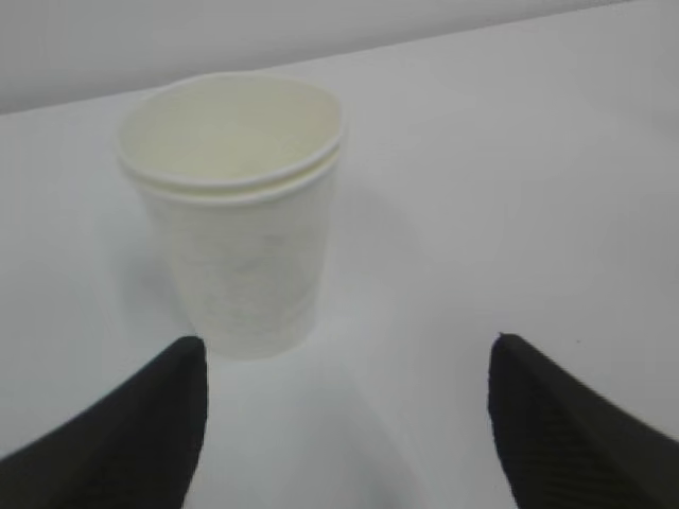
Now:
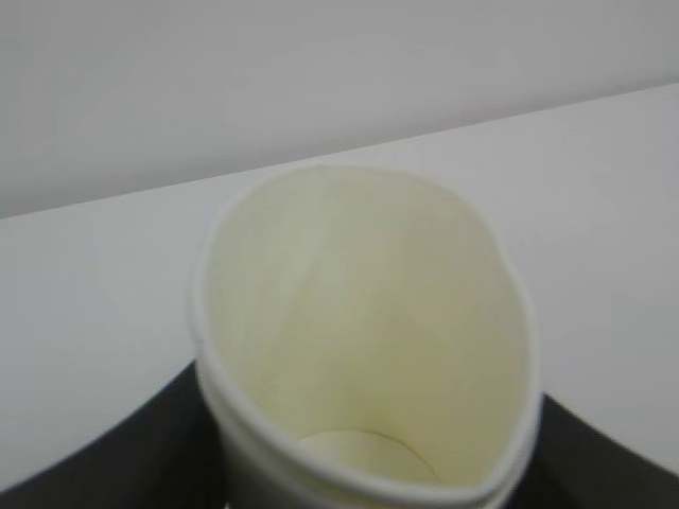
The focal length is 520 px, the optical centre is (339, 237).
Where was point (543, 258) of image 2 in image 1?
[435, 148]
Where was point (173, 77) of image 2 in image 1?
[155, 0]
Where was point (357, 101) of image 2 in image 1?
[311, 22]
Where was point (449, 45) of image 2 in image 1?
out of view
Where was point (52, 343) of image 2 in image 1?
[84, 196]
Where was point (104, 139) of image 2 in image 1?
[101, 51]
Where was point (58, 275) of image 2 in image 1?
[80, 154]
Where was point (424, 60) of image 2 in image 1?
out of view
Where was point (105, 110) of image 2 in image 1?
[101, 27]
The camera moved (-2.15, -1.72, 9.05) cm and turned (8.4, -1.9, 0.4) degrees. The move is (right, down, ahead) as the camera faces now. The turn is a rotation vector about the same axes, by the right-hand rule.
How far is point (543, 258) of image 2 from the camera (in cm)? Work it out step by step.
Same point in image 1: (435, 148)
Lens distortion: small
With the camera's turn undone = (435, 148) rotated by (-8.4, 1.9, -0.4) degrees = (451, 224)
Shift in x = 451 - 543 = -92 px
Pixels from centre = 451 - 339 = 112 px
Depth = (focal length * move right - pixels from centre * move ahead) / shift = (520 * (-2.15) - 112 * 9.05) / (-92) = (-1118 - 1013.6) / (-92) = -2131.6 / (-92) = 23.2 cm
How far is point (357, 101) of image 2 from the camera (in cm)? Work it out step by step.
Same point in image 1: (311, 22)
Lens distortion: small
With the camera's turn undone = (311, 22) rotated by (-8.4, 1.9, -0.4) degrees = (328, 107)
Shift in x = 328 - 357 = -29 px
Pixels from centre = 328 - 339 = -11 px
Depth = (focal length * move right - pixels from centre * move ahead) / shift = (520 * (-2.15) - (-11) * 9.05) / (-29) = (-1118 - (-99.55)) / (-29) = -1018.45 / (-29) = 35.1 cm
